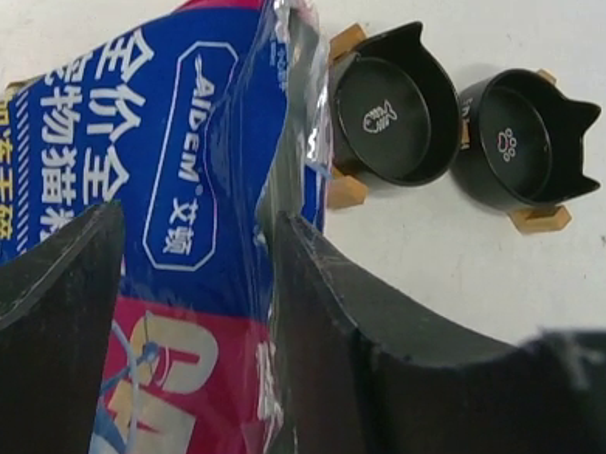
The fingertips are 29.4 cm off the floor.
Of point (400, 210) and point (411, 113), point (400, 210) is lower.
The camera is 43.4 cm above the floor.
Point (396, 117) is 2.5 cm above the floor.
